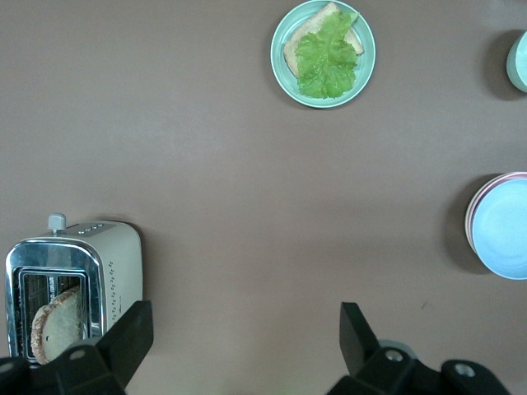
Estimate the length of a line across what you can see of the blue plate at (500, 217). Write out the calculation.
Real size ≈ 17.8 cm
Edge pixels: (499, 184), (499, 274)
Size in the image = 274 - 184 = 90 px
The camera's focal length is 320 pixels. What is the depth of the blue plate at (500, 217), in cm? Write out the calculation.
Depth = focal length * real size / size in the image = 320 * 17.8 / 90 = 63.3 cm
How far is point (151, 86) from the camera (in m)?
0.626
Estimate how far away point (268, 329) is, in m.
0.684
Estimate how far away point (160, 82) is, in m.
0.625
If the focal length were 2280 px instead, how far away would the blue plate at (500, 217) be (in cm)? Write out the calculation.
Depth = focal length * real size / size in the image = 2280 * 17.8 / 90 = 450.9 cm
